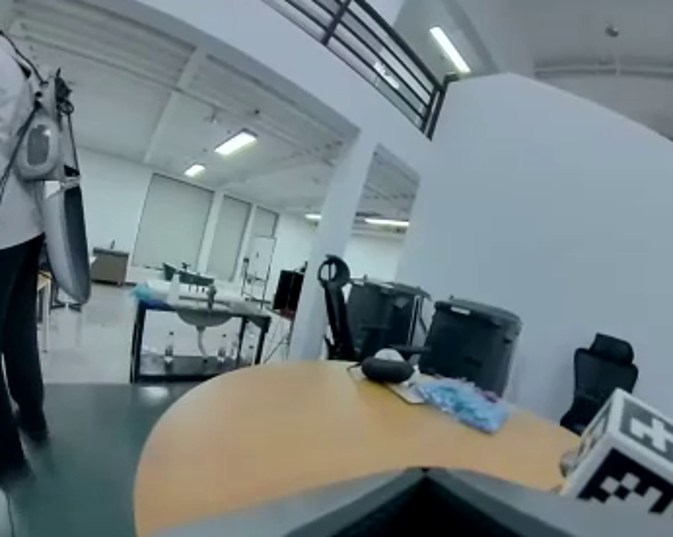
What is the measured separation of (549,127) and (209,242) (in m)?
5.770

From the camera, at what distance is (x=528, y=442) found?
50.0cm

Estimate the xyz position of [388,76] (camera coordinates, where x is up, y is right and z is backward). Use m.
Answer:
(2.183, 0.457, -3.125)

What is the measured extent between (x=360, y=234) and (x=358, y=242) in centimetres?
15.5

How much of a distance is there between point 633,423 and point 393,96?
3825 mm

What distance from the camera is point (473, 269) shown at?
2.440 metres

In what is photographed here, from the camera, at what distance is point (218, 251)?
6.050m

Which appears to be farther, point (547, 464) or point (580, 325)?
point (580, 325)

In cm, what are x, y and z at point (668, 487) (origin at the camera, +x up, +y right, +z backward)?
(-11.6, 17.3, -6.3)

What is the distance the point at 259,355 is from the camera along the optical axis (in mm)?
2455

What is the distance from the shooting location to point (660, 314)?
122.5cm

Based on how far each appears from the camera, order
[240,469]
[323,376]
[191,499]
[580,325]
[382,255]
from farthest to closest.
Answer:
[382,255] → [580,325] → [323,376] → [240,469] → [191,499]

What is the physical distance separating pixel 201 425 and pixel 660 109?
248.67 inches

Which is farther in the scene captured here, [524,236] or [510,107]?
[510,107]

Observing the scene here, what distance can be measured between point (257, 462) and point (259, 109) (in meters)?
3.552

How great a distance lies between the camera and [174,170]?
17.741 ft

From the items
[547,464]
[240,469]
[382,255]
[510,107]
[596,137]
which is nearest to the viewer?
[240,469]

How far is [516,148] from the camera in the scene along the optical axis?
7.962 feet

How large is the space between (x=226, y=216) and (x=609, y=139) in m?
6.138

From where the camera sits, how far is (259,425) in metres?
0.471

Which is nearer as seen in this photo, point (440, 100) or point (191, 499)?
point (191, 499)

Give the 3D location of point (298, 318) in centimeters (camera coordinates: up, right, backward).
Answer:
(-44.1, -35.2, -271.3)

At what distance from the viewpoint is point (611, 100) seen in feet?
10.894
